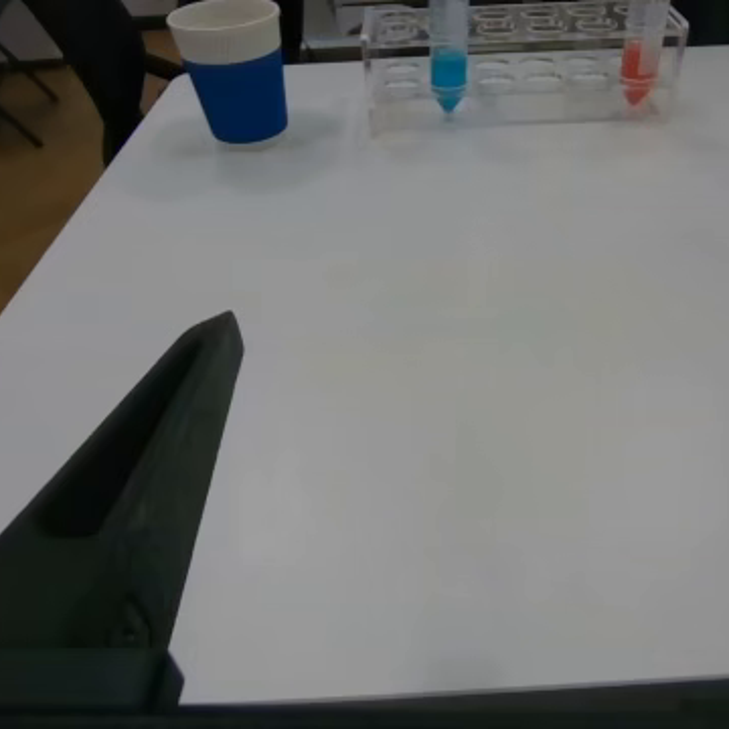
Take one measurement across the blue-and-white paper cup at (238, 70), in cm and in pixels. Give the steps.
Physical size ≈ 6.4 cm
Edges: (191, 75), (282, 67)
Size in pixels = √((282 − 191)² + (75 − 67)²) = 91 px
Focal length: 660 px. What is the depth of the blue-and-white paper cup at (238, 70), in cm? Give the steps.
Depth = focal length × physical size ÷ size in pixels = 660 × 6.4 ÷ 91 = 46.4 cm
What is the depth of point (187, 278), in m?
0.385
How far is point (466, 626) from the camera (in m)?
0.228
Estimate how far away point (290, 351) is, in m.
0.335
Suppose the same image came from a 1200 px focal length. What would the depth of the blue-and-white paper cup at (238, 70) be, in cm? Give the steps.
Depth = focal length × physical size ÷ size in pixels = 1200 × 6.4 ÷ 91 = 84.4 cm
